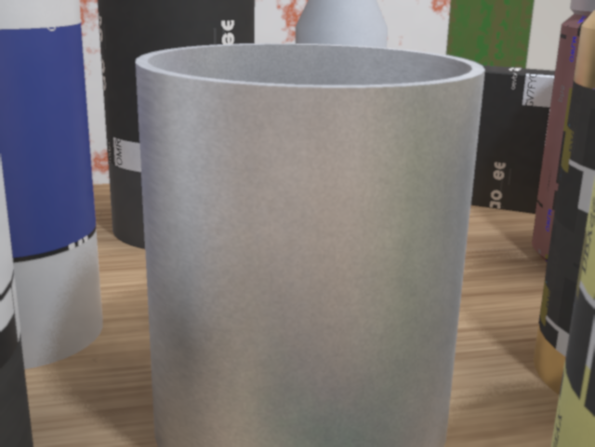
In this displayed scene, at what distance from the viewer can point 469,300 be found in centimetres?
31.7

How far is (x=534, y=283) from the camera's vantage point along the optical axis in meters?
0.34

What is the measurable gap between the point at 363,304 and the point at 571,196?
9.8 centimetres

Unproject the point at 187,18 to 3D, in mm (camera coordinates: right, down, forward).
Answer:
(-49, -91, 327)

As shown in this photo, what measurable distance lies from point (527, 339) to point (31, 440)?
0.18 meters

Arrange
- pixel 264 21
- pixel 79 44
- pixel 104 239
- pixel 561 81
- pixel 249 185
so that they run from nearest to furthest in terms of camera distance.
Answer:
pixel 249 185 → pixel 79 44 → pixel 561 81 → pixel 104 239 → pixel 264 21

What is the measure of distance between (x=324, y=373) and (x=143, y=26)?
0.690 ft

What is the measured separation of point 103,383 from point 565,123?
225mm

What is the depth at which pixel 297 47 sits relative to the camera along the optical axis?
0.24 meters

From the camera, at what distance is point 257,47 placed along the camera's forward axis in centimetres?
23.3

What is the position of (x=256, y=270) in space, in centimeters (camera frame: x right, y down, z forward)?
(-1.0, 1.1, 16.8)

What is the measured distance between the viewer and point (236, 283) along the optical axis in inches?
6.74

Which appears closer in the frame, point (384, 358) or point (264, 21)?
point (384, 358)

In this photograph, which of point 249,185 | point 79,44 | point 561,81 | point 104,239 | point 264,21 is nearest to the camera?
point 249,185

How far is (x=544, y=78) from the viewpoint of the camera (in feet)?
1.33

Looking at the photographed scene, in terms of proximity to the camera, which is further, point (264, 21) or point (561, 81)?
point (264, 21)

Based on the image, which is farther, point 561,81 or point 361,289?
point 561,81

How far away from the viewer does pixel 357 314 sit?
0.565 ft

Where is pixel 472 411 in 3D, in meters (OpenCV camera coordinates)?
(0.057, 0.061, 0.237)

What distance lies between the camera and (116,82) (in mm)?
344

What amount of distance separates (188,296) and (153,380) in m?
0.04

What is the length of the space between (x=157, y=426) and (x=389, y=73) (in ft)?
0.42

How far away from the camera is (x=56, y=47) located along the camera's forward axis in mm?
233
